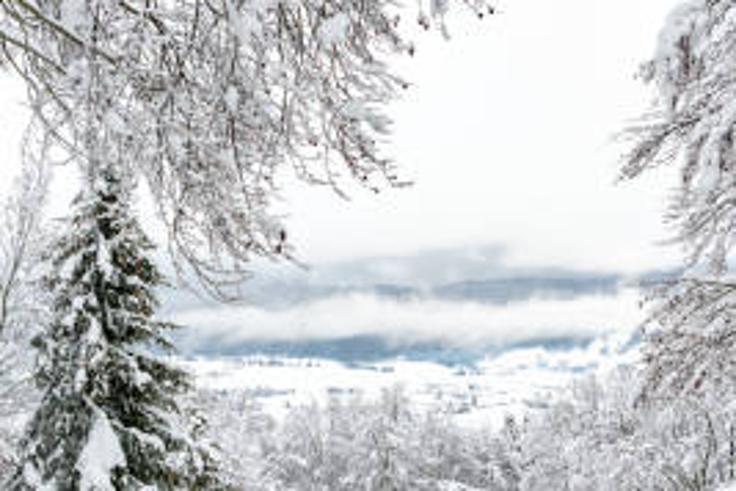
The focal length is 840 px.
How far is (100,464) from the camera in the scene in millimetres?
10346

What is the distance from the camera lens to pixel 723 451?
18.7m

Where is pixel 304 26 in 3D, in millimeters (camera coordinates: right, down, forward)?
(-228, -765, 3048)

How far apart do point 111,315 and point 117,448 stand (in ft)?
5.91

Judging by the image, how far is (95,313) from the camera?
11.1 meters

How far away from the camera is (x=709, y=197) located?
23.2ft

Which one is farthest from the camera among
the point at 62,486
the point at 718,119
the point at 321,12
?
the point at 62,486

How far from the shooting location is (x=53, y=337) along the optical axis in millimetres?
11164

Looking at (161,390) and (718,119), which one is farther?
(161,390)

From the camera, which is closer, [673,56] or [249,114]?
[249,114]

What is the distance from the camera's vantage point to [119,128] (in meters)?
3.20

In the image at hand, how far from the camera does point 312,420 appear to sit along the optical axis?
2665 inches

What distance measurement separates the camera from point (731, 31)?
6344mm

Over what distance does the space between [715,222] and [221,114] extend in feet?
17.4

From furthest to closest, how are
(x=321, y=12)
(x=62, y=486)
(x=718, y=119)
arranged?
1. (x=62, y=486)
2. (x=718, y=119)
3. (x=321, y=12)

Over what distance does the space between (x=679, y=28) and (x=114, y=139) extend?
471 centimetres

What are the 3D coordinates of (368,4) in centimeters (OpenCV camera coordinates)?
(0, -79, 288)

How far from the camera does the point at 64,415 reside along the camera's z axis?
35.9 ft

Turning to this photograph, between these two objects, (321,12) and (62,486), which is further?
(62,486)

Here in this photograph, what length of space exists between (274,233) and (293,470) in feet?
176

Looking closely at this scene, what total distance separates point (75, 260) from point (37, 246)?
3189 mm

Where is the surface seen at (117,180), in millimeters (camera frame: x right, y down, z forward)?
(-1216, -302, 4089)

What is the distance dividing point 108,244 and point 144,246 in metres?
0.55
